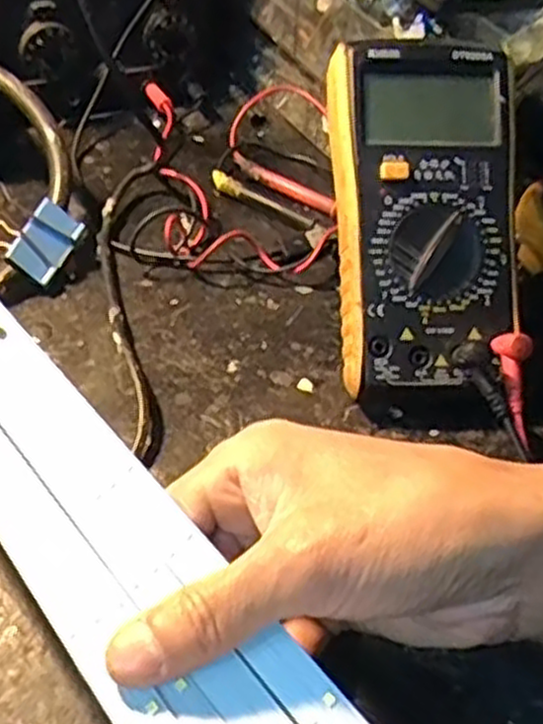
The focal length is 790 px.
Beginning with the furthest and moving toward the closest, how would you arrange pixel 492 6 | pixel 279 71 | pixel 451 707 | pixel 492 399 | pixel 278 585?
1. pixel 279 71
2. pixel 492 6
3. pixel 492 399
4. pixel 451 707
5. pixel 278 585

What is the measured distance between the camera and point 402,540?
0.714 feet

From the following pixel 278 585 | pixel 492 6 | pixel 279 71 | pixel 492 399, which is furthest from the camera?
pixel 279 71

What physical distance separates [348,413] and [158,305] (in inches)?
4.70

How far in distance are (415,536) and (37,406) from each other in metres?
0.149

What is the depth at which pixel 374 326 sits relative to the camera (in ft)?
1.174

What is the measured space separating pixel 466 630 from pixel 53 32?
0.440 meters

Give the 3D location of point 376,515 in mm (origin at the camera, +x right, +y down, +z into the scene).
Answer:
(29, 43, 222)

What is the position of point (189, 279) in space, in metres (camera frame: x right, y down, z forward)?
(-0.046, -0.046, 0.436)

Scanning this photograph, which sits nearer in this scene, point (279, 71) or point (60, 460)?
point (60, 460)

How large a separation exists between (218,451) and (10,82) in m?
0.290

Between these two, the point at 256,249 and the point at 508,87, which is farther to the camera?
the point at 256,249

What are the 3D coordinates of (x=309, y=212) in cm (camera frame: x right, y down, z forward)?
(2.3, -9.1, 48.3)

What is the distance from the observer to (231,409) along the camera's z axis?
365mm

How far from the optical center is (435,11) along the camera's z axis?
0.452 metres

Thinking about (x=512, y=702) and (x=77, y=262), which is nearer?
(x=512, y=702)

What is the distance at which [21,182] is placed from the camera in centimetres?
48.9

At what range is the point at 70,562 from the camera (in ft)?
0.836

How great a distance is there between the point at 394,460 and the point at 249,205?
0.937 ft

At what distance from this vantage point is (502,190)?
37.1 centimetres

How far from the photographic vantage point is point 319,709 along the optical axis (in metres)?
0.226

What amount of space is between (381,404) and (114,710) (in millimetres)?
195

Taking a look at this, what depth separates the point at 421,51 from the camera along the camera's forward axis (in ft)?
1.215
